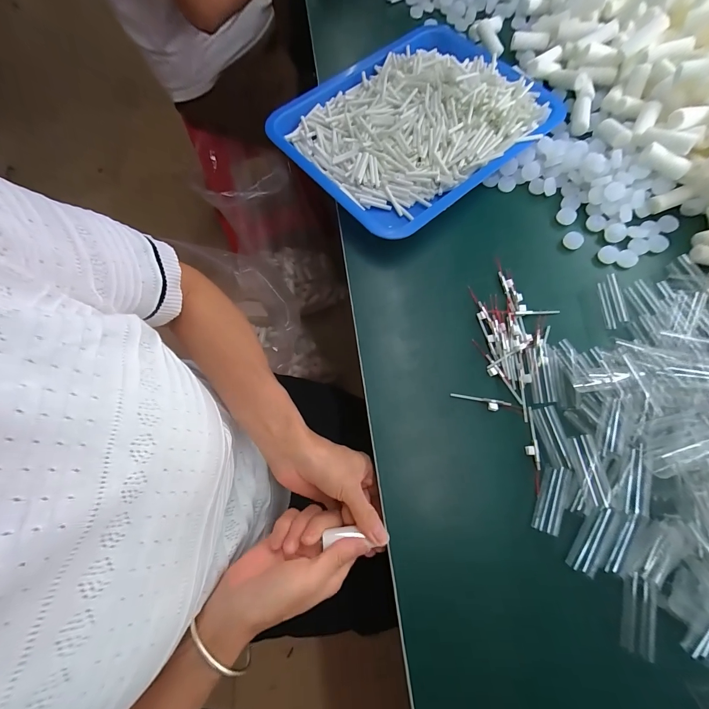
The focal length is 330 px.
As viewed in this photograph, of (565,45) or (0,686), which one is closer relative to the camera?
(0,686)

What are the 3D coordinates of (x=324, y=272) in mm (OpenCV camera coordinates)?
(-100, -275, 1099)

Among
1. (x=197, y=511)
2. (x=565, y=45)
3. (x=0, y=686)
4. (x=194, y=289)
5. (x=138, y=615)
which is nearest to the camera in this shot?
(x=0, y=686)

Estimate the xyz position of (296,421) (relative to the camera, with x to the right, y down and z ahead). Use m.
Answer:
(-0.054, 0.063, 0.305)

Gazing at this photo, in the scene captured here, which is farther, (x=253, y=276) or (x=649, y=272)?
(x=253, y=276)

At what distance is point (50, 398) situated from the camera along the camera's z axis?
17.3 centimetres

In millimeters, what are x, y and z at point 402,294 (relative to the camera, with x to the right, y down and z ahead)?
(54, -68, 373)

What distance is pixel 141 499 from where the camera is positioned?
8.00 inches

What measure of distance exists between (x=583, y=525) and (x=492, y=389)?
13.9 centimetres

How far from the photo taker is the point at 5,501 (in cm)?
15.6

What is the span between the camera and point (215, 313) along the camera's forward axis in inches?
13.75

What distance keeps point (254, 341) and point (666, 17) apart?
0.667 meters

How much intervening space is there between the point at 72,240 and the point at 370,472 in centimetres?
30.7

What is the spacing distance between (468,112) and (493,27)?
25.5 cm

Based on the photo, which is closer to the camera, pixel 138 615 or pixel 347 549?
pixel 138 615

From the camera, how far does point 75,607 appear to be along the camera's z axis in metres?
0.173

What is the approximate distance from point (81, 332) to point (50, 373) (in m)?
0.028

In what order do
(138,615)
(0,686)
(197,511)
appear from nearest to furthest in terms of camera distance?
1. (0,686)
2. (138,615)
3. (197,511)

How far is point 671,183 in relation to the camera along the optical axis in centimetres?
39.7

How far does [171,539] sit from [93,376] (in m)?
0.118

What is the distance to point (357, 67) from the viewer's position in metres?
0.469

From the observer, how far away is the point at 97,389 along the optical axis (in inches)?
7.60

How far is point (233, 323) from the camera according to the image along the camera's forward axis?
352 millimetres
